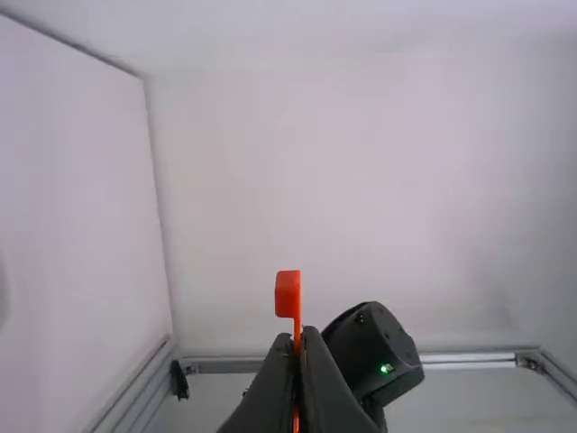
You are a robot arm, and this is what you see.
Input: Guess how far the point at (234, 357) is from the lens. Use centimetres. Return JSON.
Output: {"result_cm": 97.0}
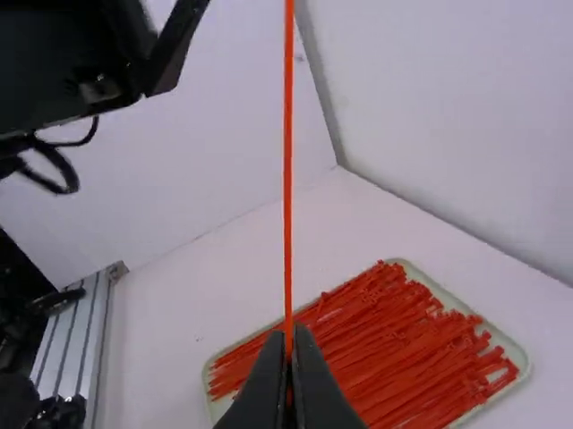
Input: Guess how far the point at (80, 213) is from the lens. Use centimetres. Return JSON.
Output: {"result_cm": 78.6}
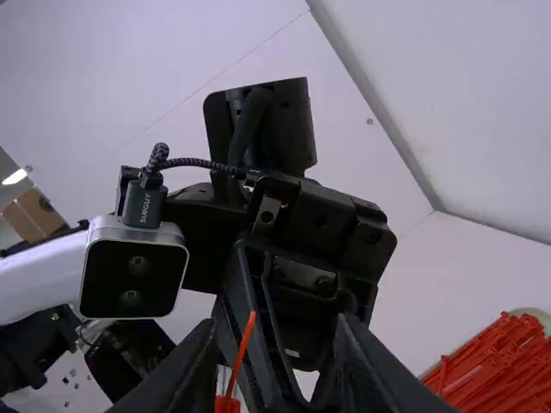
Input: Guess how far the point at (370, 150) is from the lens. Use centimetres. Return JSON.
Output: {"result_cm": 87.7}
